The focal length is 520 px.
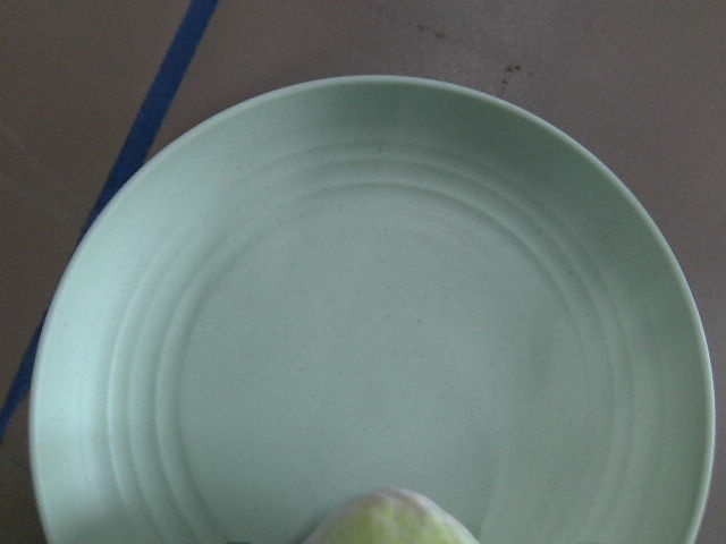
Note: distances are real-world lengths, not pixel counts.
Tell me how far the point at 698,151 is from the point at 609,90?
0.046 m

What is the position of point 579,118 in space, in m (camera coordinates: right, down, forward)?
(0.089, -0.063, 0.218)

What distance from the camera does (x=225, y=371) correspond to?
192 millimetres

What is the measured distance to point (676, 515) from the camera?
17.8 centimetres

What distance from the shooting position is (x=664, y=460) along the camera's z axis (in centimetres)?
18.4

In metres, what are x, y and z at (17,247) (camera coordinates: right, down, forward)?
(-0.133, -0.009, 0.201)

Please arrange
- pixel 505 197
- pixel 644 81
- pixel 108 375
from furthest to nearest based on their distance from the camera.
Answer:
pixel 644 81
pixel 505 197
pixel 108 375

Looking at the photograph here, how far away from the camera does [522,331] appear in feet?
0.655

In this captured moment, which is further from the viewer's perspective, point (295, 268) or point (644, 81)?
point (644, 81)

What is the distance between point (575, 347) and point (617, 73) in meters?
0.118

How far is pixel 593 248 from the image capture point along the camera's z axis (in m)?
0.196

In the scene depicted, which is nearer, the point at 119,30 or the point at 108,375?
the point at 108,375

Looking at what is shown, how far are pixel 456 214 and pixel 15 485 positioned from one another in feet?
0.644

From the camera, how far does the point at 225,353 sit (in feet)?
0.631

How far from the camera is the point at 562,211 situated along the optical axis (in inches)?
7.74

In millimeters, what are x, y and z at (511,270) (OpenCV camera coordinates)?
(56, 0, 201)

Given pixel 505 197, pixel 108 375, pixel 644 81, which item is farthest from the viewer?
pixel 644 81

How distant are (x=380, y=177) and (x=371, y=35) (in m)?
0.063

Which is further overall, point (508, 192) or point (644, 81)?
point (644, 81)

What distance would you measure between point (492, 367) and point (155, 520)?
5.18 inches

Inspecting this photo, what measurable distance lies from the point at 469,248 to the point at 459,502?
0.094 meters

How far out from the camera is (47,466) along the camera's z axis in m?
0.164

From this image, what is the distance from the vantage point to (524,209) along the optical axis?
7.85 inches
